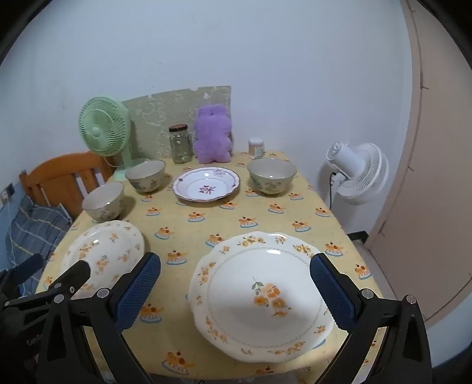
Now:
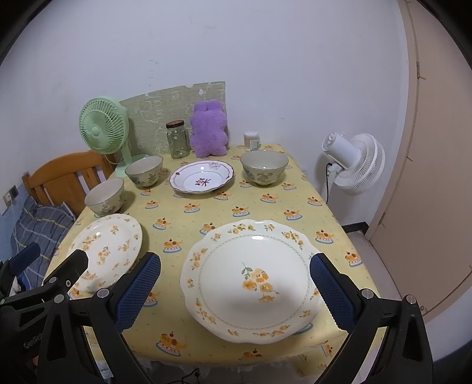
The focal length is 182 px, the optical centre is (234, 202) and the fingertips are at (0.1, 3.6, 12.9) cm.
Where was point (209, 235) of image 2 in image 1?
[217, 247]
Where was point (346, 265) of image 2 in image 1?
[355, 277]
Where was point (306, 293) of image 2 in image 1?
[319, 308]
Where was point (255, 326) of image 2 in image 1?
[269, 344]
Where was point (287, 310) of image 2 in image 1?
[301, 326]
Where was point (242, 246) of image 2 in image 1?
[252, 260]
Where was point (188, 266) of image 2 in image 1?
[195, 282]
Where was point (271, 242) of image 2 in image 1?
[282, 255]
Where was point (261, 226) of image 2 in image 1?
[272, 239]
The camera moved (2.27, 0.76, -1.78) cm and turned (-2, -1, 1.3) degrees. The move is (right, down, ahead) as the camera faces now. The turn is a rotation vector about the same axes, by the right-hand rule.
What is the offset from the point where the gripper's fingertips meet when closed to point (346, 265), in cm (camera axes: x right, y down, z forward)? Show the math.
Match in image 1: (355, 277)
Lens distortion: too large to triangulate
Depth ≈ 26.7 cm
Right of the camera ≈ 20.1 cm
Down from the camera ≈ 11.3 cm
Offset = (right, down, depth) − fingertips = (20.1, 11.3, 26.7) − (0.1, 3.6, 12.9) = (20.0, 7.7, 13.8) cm
Between the fingers? no
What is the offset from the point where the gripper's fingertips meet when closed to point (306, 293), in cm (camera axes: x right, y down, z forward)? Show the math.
Match in image 1: (319, 308)
Lens distortion: too large to triangulate
Depth ≈ 22.6 cm
Right of the camera ≈ 10.4 cm
Down from the camera ≈ 13.3 cm
Offset = (right, down, depth) − fingertips = (10.4, 13.3, 22.6) − (0.1, 3.6, 12.9) = (10.3, 9.7, 9.7) cm
Between the fingers? no
